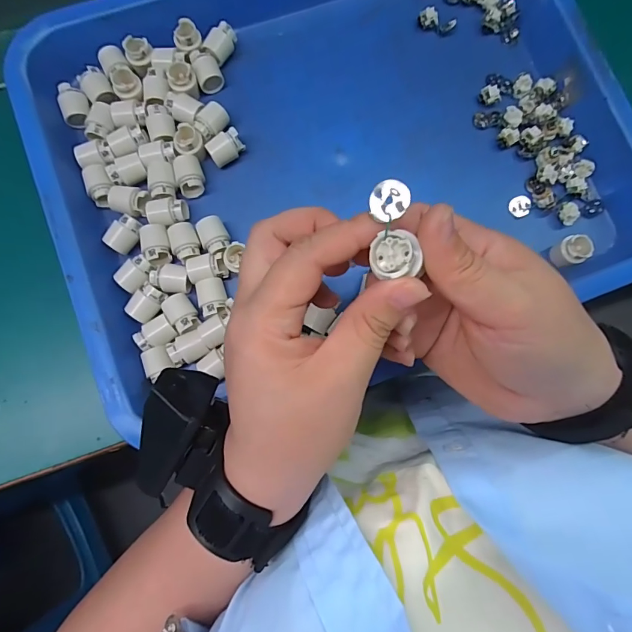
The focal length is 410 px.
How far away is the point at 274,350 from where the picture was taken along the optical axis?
15.9 centimetres

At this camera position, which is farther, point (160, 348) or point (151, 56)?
point (151, 56)

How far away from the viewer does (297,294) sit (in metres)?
0.158

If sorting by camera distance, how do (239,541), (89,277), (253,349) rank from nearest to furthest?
(253,349) → (239,541) → (89,277)

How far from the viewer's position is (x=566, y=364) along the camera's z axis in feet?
0.545

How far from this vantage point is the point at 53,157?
0.978 ft

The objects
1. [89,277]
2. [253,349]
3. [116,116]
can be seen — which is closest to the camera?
[253,349]

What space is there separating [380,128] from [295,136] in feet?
0.235

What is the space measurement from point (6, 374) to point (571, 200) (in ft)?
2.748

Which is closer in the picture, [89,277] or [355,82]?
[89,277]

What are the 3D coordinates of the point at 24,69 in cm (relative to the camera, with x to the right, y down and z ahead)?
(-21.4, -18.1, 30.2)

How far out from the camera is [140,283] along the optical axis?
0.303m

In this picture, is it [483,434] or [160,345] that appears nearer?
[483,434]

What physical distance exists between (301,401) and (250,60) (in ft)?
1.023

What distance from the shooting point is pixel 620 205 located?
0.330 metres

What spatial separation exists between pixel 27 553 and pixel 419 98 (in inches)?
44.23

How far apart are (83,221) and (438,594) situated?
31.2 centimetres

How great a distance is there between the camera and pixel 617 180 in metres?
0.328

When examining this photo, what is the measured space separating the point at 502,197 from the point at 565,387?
212 mm

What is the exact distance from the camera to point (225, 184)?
12.85 inches

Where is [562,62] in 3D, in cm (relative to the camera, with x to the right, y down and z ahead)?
(20.3, -20.9, 33.9)

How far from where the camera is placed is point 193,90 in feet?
1.084

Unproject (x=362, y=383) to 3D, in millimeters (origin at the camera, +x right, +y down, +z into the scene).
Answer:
(19, 28, 170)
